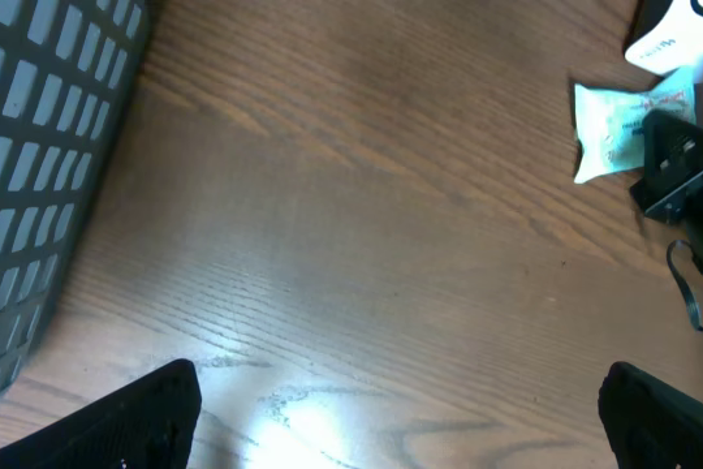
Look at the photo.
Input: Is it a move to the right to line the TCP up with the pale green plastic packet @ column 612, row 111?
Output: Yep.
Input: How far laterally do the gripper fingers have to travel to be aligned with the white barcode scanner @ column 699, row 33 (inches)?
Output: Right: 9.9 in.
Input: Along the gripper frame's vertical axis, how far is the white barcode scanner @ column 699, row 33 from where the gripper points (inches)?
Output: Up: 2.8 in.
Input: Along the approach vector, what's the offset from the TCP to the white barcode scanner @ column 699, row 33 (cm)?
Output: 31.6 cm.
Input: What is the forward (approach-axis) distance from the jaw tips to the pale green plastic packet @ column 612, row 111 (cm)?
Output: 33.5 cm.
